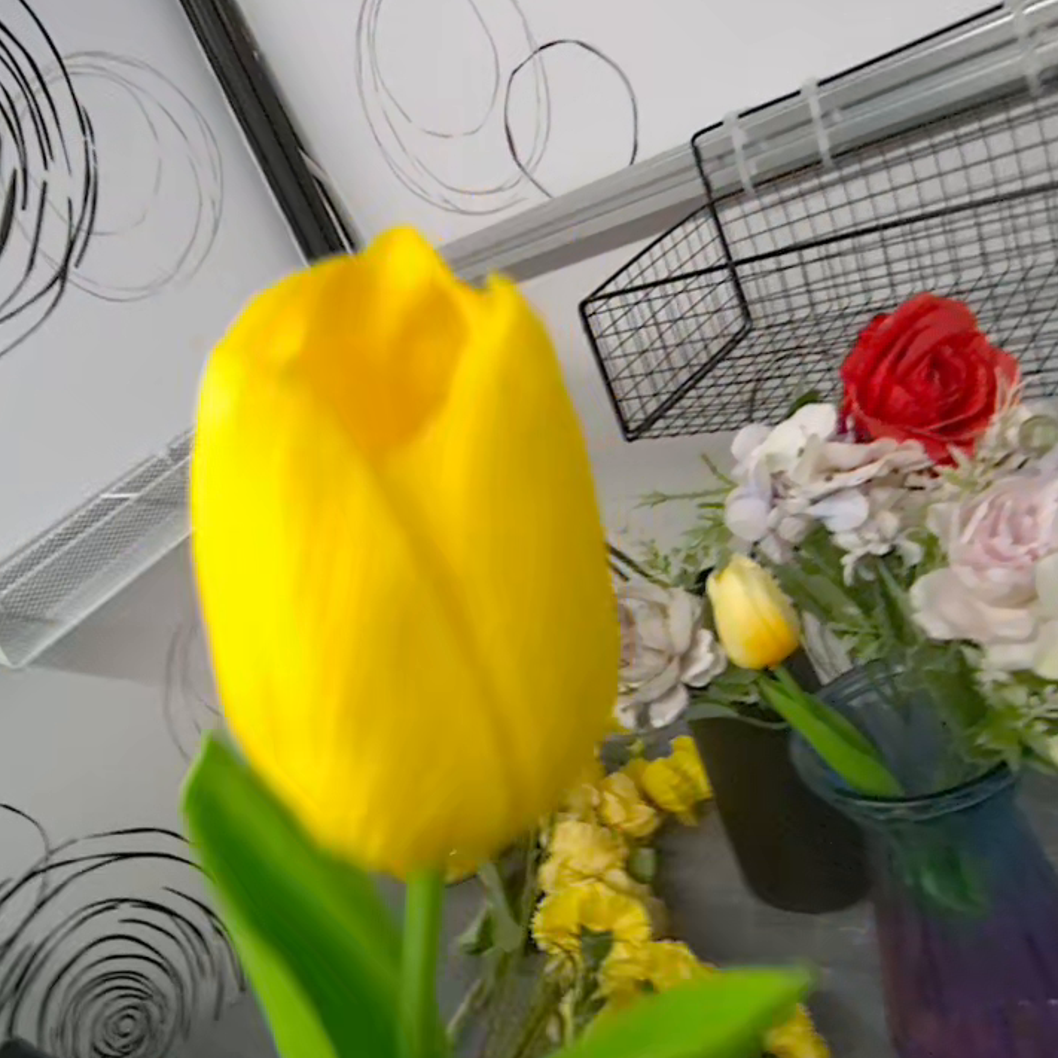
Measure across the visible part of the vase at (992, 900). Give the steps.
Real size: about 8.8 cm
Edge pixels: (879, 954), (1055, 871)
Size in the image = sqrt((1055 - 879)^2 + (954 - 871)^2) = 195 px
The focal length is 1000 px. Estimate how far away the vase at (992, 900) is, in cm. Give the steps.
Distance = focal length * real size / size in the image = 1000 * 8.8 / 195 = 45.1 cm
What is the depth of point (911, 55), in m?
0.53
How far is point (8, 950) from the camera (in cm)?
83.5
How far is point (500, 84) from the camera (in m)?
0.76
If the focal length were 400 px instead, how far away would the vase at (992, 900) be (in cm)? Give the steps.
Distance = focal length * real size / size in the image = 400 * 8.8 / 195 = 18.1 cm
